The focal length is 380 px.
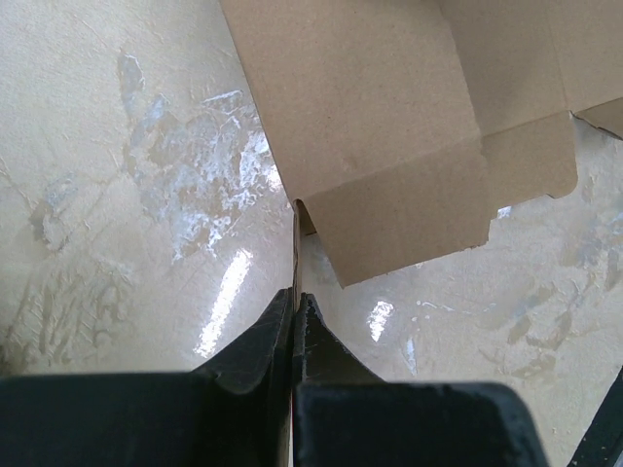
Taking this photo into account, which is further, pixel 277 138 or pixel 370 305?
pixel 370 305

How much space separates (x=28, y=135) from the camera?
8.34 inches

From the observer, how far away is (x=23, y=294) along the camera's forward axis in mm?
222

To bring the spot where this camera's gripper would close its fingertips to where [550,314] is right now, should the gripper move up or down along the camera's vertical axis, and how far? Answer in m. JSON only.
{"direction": "down", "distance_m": 0.021}

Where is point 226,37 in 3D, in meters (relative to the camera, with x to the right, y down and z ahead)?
(-0.050, -0.109, 0.205)

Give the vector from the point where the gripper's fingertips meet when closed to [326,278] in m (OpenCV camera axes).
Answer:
(0.013, 0.000, 0.071)

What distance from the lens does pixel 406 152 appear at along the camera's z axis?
0.106m

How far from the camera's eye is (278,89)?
111 millimetres

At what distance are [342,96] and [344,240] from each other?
43mm

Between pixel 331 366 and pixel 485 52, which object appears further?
pixel 485 52

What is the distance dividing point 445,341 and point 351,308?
5.9 cm

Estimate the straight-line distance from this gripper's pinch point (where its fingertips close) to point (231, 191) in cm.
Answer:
9.2

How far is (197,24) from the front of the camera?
205 millimetres

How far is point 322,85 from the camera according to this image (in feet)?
0.352

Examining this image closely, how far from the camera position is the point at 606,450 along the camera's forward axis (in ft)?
0.754

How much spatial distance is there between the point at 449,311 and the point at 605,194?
0.111m

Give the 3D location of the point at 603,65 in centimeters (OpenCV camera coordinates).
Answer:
(14.7, -8.8, 19.4)

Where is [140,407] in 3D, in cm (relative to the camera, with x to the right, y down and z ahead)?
(-1.5, 1.4, 3.1)

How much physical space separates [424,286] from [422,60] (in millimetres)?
144

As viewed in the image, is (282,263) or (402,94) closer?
(402,94)

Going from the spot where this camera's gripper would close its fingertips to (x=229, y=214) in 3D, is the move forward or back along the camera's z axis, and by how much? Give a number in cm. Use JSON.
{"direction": "forward", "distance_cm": 6.8}

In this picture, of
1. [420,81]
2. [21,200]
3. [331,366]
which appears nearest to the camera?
[331,366]

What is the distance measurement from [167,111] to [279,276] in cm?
11.2

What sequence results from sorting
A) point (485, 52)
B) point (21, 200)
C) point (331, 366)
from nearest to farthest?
1. point (331, 366)
2. point (485, 52)
3. point (21, 200)

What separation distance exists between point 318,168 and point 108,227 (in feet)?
0.528

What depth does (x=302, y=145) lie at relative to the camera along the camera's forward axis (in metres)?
0.112

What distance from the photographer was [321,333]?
99 mm
